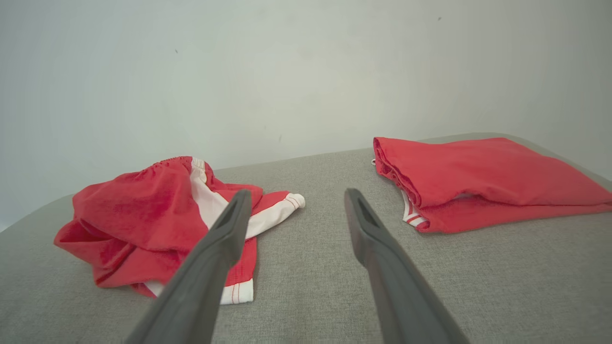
camera range to the spot at 426,243 = 0.217 m
the spot at 475,151 depth from viewpoint = 0.285 m
far object the spot at 219,188 vs the spot at 537,36 = The spot at 537,36
the spot at 196,302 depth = 0.061 m
the spot at 357,20 distance from lens = 0.470 m
